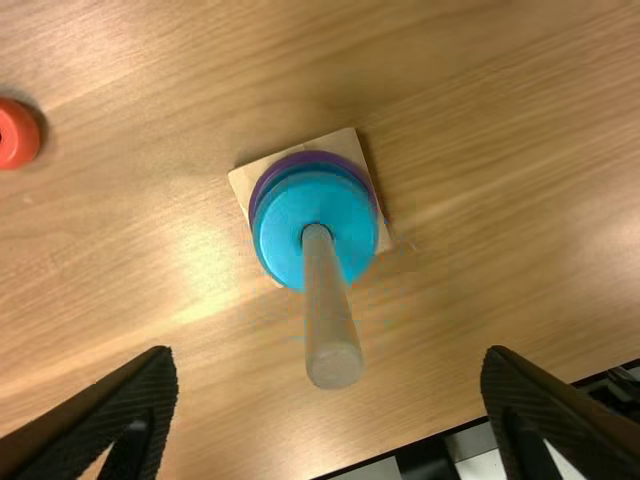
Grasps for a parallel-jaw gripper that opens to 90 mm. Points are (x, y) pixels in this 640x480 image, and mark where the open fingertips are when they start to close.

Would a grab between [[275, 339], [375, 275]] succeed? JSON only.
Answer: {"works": true}

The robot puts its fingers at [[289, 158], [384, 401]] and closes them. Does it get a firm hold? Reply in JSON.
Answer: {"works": true}

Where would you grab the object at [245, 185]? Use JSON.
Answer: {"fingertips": [[264, 296], [381, 279]]}

